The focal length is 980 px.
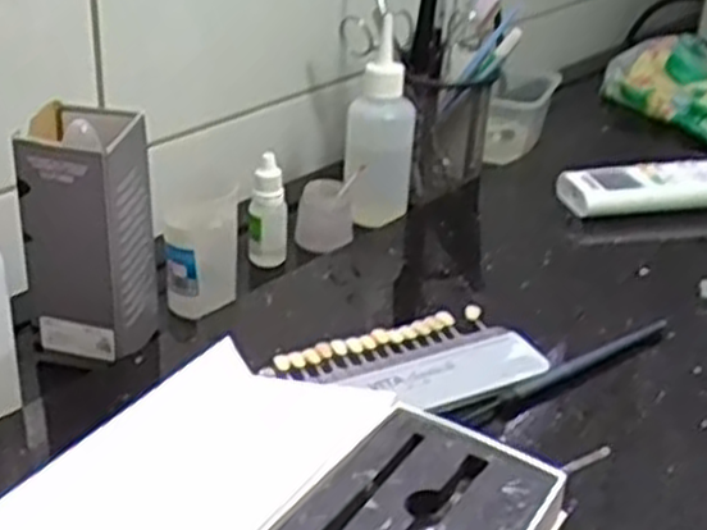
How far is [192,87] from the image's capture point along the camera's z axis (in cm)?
79.2

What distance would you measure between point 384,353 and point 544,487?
0.424 ft

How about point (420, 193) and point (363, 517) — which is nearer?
point (363, 517)

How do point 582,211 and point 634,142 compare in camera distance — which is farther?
point 634,142

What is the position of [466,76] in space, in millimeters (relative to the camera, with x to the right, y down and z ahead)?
(77, -129, 674)

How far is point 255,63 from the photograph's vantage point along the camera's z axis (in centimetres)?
75.8

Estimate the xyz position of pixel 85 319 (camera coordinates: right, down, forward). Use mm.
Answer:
(-141, 29, 514)

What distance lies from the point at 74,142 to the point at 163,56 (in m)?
0.326

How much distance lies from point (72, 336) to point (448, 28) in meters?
0.312

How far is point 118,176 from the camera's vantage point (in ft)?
1.571

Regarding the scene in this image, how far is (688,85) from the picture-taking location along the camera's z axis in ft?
2.817

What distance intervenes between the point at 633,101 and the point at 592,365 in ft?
1.370

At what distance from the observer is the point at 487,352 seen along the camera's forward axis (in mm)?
516

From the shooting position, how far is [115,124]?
1.636ft

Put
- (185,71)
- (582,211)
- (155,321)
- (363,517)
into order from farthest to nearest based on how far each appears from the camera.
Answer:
(185,71) → (582,211) → (155,321) → (363,517)

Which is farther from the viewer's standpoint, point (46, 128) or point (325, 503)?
point (46, 128)

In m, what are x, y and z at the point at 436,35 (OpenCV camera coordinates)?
(0.055, -0.153, 0.654)

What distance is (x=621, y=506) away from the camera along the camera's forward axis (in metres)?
0.429

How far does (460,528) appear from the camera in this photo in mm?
386

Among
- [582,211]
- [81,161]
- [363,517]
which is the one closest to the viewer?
[363,517]

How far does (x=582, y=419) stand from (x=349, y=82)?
37.4 centimetres

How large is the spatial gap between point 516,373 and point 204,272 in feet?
0.628

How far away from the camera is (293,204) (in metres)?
0.642
